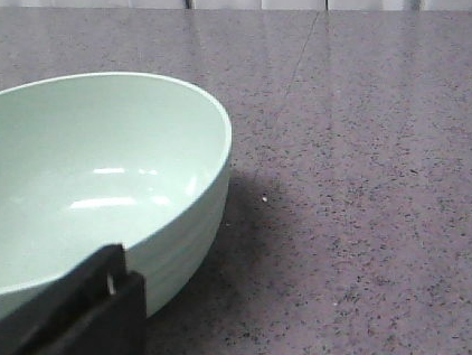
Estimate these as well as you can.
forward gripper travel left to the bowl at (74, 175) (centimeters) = 25.4
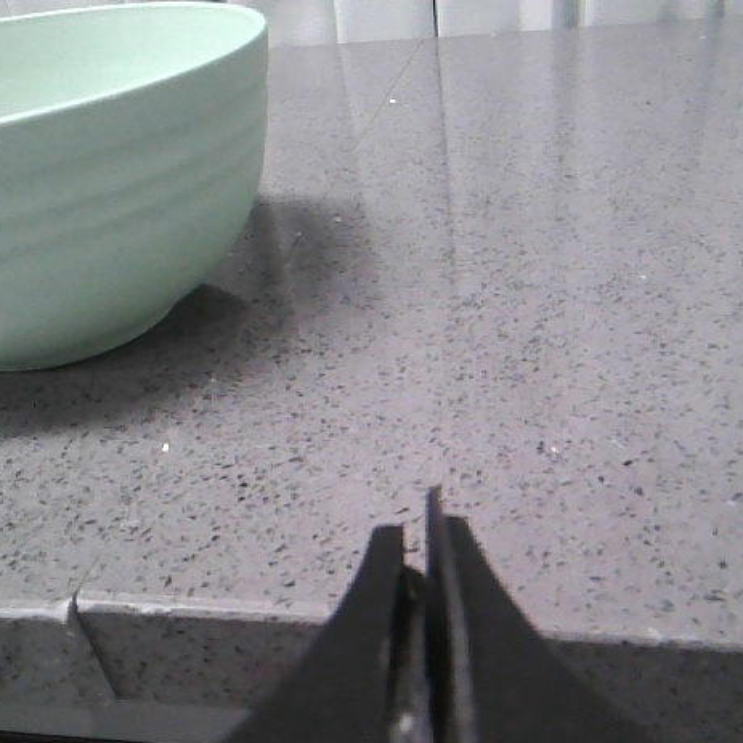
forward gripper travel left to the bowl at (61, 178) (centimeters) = 11.1
